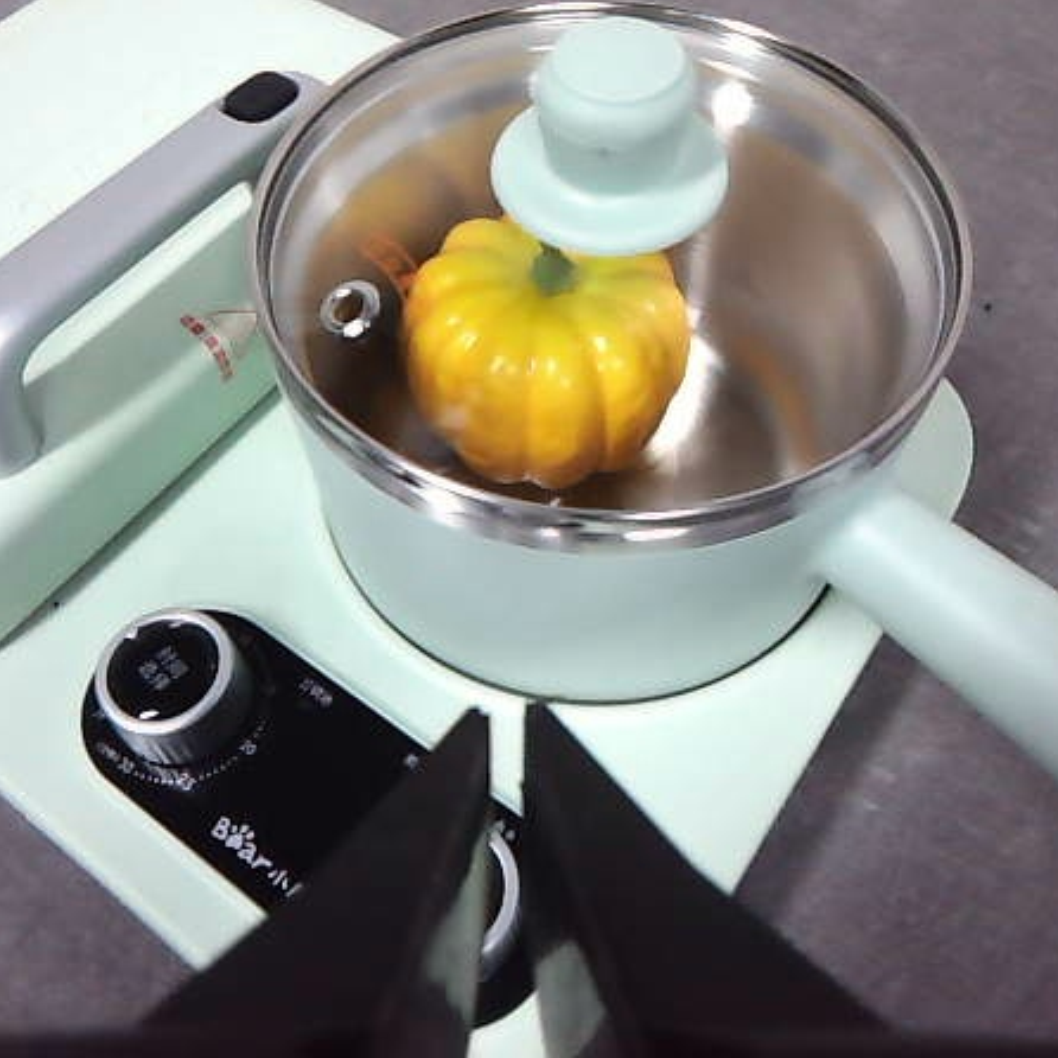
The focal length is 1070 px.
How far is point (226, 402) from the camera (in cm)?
30.9
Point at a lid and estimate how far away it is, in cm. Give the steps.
Location: (610, 183)
Edge pixels: (257, 275), (966, 275)
Apparent span = 966 - 257 = 709 px
True span ≈ 15.3 cm
Distance from the camera = focal length · true span / apparent span = 1070 · 15.3 / 709 = 23.1 cm
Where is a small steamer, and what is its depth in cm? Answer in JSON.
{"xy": [674, 561], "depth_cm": 21.0}
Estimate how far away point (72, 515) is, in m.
0.28
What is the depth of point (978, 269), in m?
0.43
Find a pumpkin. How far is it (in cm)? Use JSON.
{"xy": [544, 349], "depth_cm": 27.3}
